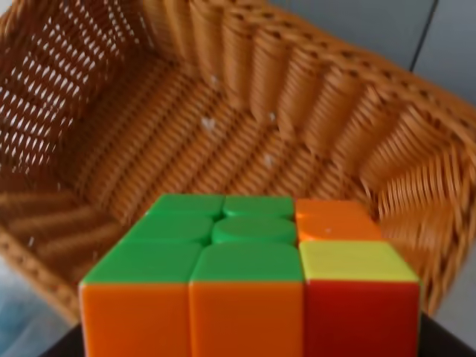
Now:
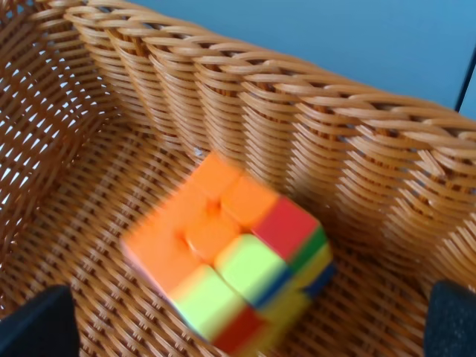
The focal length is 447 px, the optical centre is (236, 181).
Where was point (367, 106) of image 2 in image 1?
[340, 51]
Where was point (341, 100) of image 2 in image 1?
[324, 46]
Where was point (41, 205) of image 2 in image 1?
[86, 112]
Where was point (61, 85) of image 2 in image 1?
[109, 16]
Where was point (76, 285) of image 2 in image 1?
[118, 172]
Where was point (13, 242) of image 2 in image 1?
[65, 138]
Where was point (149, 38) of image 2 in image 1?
out of view
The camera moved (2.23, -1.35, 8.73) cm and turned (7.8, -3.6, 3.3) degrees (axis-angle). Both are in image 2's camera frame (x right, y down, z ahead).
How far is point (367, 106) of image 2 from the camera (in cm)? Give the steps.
In image 1: (340, 51)
Lens distortion: small
With the camera's turn undone = (340, 51) rotated by (-7.8, 3.6, -3.3) degrees = (361, 107)
Parallax in x = 361 - 367 = -6 px, too small to triangulate
Depth by eye: about 15.3 cm
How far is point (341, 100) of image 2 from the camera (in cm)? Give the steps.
In image 1: (324, 46)
Lens distortion: small
With the camera's turn undone = (324, 46) rotated by (-7.8, 3.6, -3.3) degrees = (344, 103)
Parallax in x = 344 - 341 = 3 px, too small to triangulate
Depth by eye: about 15.5 cm
